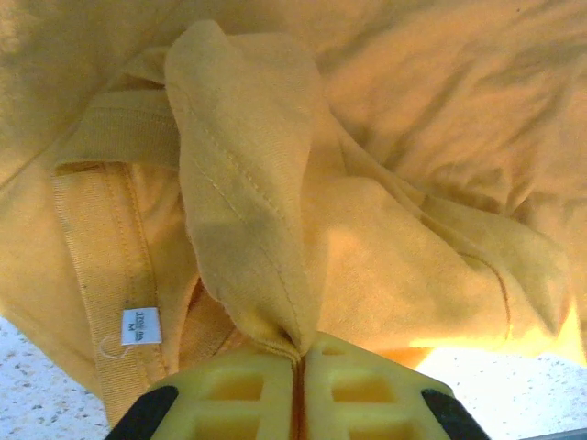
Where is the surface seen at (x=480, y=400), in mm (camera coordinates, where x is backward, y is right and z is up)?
(-282, 149, -144)

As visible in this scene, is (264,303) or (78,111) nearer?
(264,303)

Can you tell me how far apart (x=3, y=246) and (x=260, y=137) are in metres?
0.13

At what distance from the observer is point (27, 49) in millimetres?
137

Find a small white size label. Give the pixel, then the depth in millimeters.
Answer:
(140, 324), 166 millimeters

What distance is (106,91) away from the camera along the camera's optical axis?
16.0 centimetres

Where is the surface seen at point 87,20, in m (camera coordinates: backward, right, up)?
(-0.141, -0.082, 0.080)

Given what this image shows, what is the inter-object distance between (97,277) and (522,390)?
0.33 metres

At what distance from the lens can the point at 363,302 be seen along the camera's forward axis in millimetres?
165

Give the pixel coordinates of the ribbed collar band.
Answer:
(96, 266)

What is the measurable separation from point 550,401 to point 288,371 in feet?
1.18

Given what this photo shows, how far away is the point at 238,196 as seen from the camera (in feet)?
0.32

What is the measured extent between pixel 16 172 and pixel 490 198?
0.860 ft

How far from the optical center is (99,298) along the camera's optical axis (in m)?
0.17

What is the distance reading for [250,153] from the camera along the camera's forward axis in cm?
10.3

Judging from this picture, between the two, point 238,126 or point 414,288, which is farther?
point 414,288

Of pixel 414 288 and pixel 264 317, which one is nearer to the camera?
pixel 264 317

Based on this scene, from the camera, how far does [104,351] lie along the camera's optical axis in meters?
0.17

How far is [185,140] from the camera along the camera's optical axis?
4.30 inches

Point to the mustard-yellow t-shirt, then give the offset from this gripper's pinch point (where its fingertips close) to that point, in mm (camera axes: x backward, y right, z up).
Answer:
[422, 137], offset (-125, 78, 84)
